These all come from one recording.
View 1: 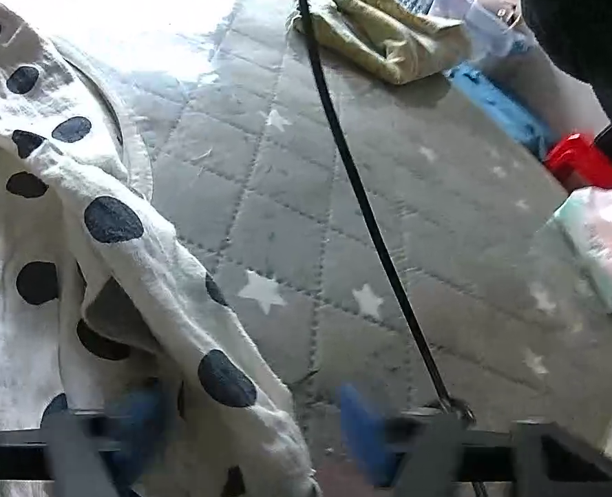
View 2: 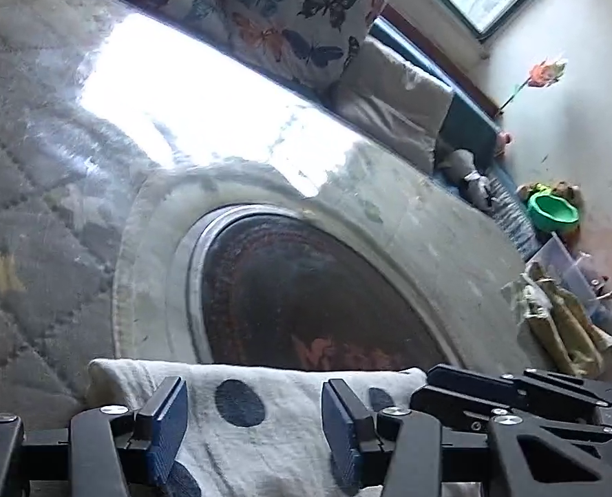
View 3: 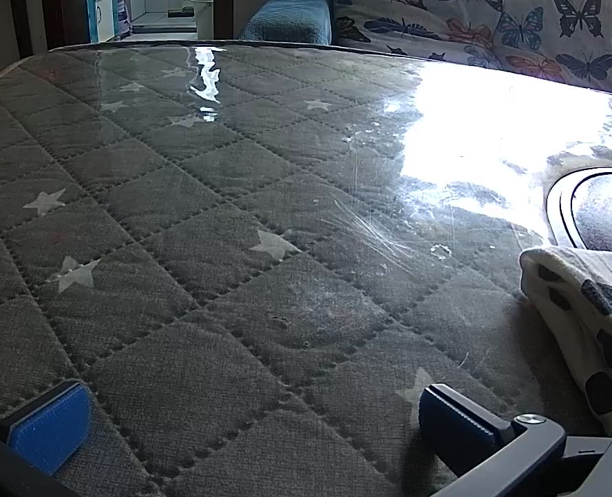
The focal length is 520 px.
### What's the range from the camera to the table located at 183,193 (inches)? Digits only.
10.1

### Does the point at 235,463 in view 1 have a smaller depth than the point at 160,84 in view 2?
yep

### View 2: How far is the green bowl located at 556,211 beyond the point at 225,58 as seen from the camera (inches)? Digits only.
71.4

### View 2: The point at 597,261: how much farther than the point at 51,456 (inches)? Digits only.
83.4

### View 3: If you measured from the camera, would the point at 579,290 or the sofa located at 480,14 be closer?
point at 579,290

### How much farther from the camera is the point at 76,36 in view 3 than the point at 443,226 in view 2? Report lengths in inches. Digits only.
58.8

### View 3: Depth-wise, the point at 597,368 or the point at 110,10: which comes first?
point at 597,368

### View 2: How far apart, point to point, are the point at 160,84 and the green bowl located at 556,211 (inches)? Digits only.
93.0

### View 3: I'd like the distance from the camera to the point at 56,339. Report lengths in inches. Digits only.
6.7

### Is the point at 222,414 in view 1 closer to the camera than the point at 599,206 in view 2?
yep

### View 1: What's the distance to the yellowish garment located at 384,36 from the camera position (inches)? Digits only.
20.1

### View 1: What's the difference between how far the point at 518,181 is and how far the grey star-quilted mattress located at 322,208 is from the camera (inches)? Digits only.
7.1

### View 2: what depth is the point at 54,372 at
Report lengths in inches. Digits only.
6.2

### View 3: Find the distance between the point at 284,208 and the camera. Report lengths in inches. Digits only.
9.9

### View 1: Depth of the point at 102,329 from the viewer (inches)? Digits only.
6.6

